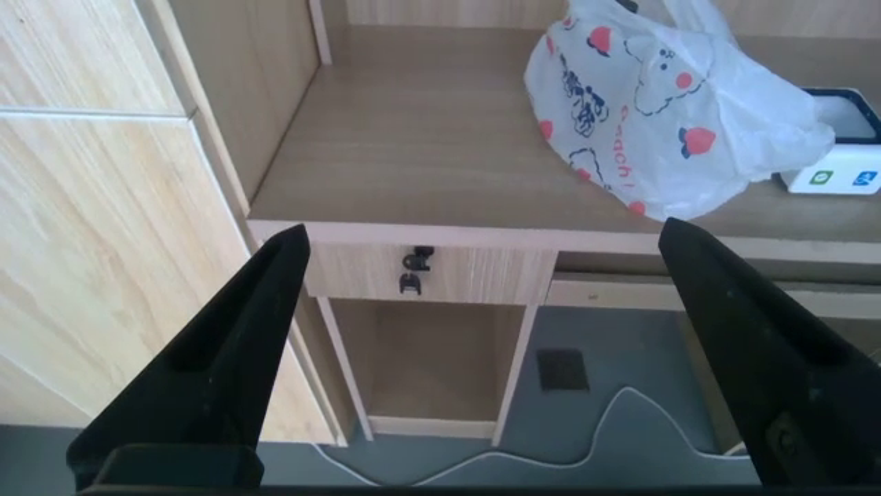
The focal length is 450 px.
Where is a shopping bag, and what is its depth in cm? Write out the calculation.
Location: (662, 97)
Edges: (610, 192), (731, 34)
Apparent size = sqrt((731 - 610)**2 + (192 - 34)**2) = 199 px
Physical size ~ 16.1 cm
Depth = focal length * physical size / apparent size = 450 * 16.1 / 199 = 36.4 cm
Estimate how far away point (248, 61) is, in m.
0.449
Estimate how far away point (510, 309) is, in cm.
75.2
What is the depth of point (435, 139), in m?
0.545
